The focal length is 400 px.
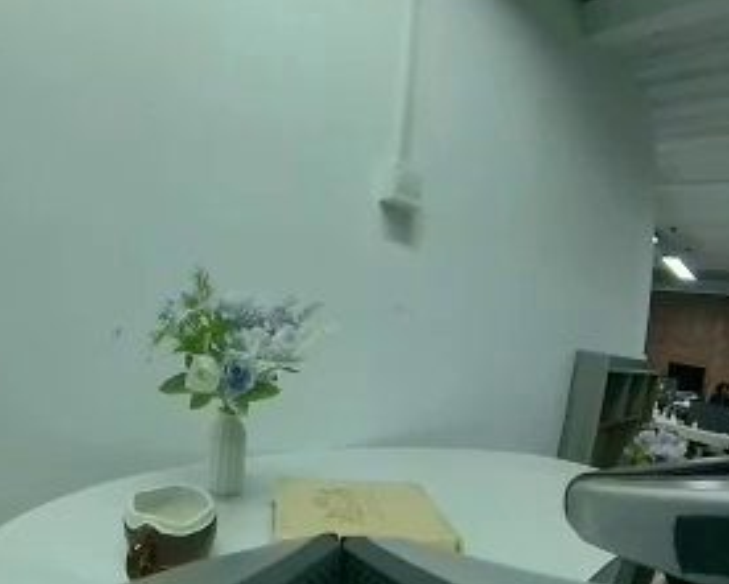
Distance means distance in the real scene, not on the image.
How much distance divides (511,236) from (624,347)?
1.168 meters

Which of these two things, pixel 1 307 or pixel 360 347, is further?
pixel 360 347

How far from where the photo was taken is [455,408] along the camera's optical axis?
1.033 metres

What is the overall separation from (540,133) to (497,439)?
1002mm

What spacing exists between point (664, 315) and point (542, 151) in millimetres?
4752

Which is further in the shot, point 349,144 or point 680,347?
point 680,347

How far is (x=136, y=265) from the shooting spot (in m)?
0.578

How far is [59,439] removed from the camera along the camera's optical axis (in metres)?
0.495

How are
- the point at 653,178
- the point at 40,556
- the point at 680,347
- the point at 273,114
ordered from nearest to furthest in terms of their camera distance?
the point at 40,556 < the point at 273,114 < the point at 653,178 < the point at 680,347

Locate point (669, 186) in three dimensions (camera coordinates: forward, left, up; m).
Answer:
(2.909, -2.516, 0.930)

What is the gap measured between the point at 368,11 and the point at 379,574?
1040 millimetres

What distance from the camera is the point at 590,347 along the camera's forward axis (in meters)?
1.545

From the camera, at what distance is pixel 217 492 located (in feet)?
1.670

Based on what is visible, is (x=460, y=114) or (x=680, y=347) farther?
(x=680, y=347)

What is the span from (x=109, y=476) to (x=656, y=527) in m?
0.715

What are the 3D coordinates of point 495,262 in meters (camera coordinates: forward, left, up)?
(1.115, -0.368, 0.086)

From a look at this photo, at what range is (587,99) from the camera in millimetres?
1503

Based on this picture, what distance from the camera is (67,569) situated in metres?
0.279

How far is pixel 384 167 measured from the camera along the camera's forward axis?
861 millimetres

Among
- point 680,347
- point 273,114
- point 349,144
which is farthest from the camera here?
point 680,347

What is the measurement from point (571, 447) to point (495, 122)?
119.2 centimetres

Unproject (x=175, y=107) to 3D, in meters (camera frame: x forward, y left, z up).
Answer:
(0.608, 0.309, 0.319)

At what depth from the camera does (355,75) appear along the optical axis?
0.821m
